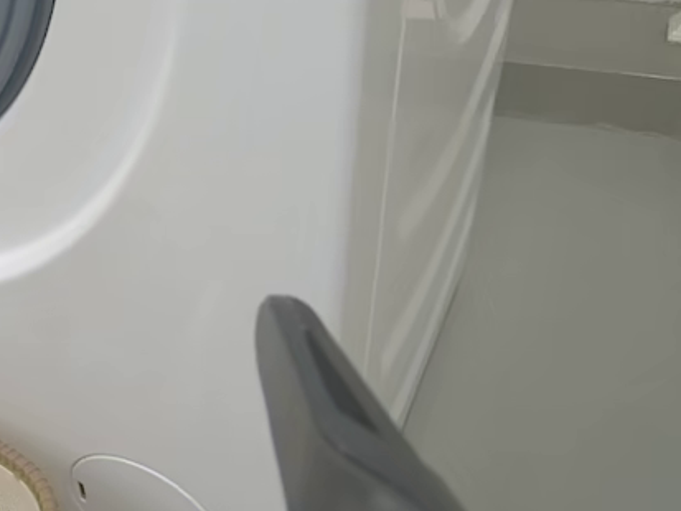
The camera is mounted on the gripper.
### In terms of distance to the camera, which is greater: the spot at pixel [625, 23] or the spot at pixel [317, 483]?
The spot at pixel [625, 23]

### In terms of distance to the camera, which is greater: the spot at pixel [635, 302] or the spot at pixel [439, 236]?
The spot at pixel [635, 302]

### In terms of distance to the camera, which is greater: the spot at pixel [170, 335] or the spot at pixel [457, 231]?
The spot at pixel [457, 231]

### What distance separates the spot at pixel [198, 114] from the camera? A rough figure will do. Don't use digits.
Three hundred twenty-one millimetres

